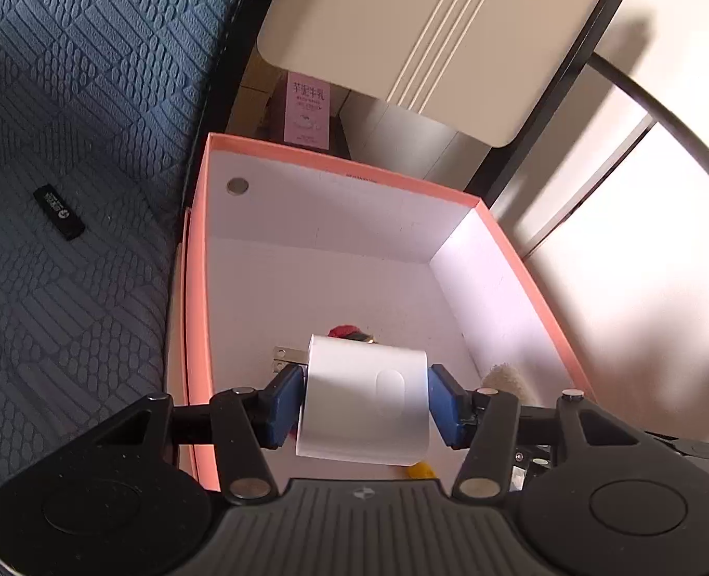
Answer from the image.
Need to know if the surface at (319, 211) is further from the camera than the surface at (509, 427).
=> yep
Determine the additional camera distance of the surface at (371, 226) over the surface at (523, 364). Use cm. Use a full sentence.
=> The additional distance from the camera to the surface at (371, 226), beyond the surface at (523, 364), is 6.9 centimeters.
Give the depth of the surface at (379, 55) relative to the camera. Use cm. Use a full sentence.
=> The distance from the camera to the surface at (379, 55) is 28.9 centimeters.
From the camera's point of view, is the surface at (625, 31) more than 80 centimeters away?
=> nope
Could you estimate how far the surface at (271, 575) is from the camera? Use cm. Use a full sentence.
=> Relative to the camera, the surface at (271, 575) sits at a depth of 4.2 centimeters.
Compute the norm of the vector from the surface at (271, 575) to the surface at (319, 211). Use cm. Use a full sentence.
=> From the surface at (271, 575) to the surface at (319, 211) it is 35.5 centimeters.
